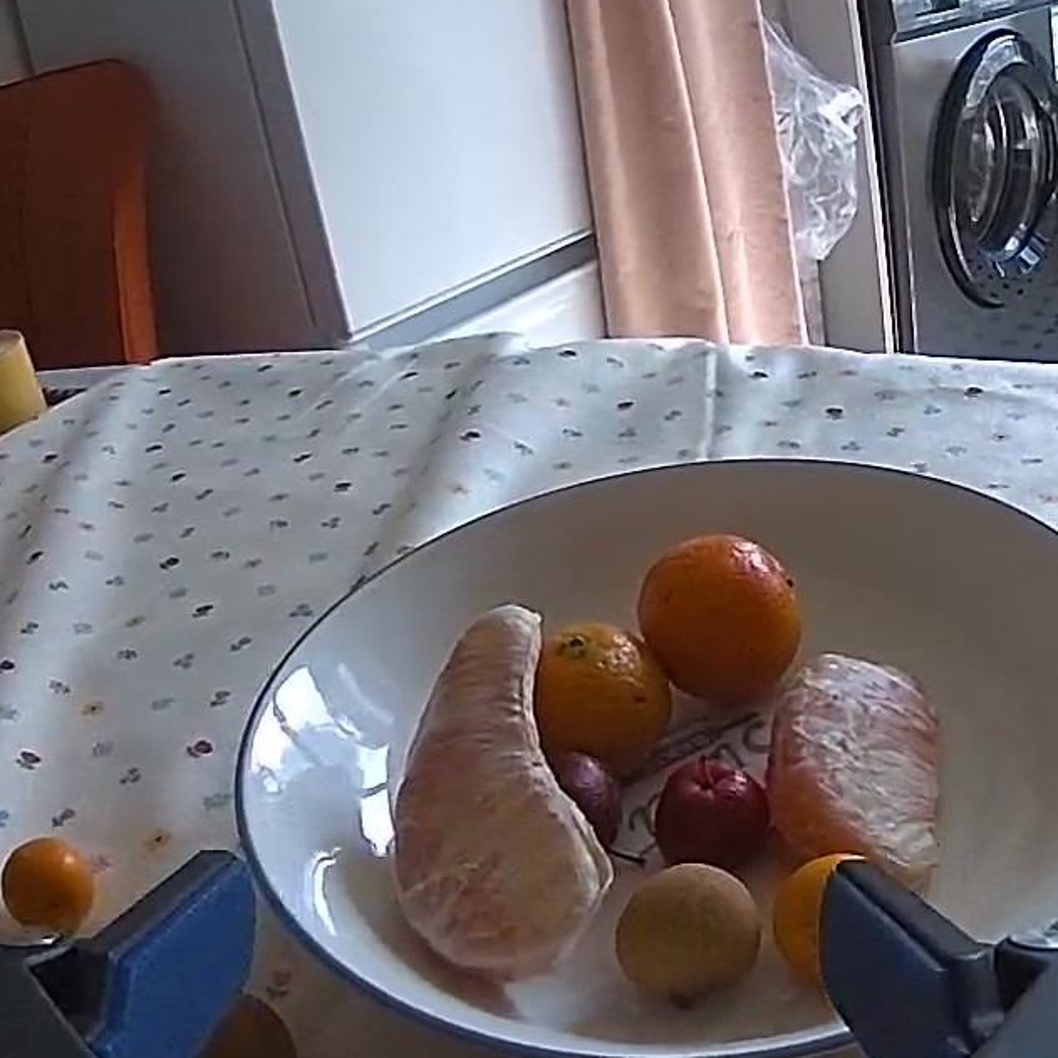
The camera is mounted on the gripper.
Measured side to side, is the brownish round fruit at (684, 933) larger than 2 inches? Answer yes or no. no
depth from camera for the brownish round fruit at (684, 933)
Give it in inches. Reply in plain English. Along the camera's viewing axis, the brownish round fruit at (684, 933) is 9.1 inches out.
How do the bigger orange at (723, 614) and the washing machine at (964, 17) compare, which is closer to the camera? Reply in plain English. Looking at the bigger orange at (723, 614) and the washing machine at (964, 17), what sits nearer the lens is the bigger orange.
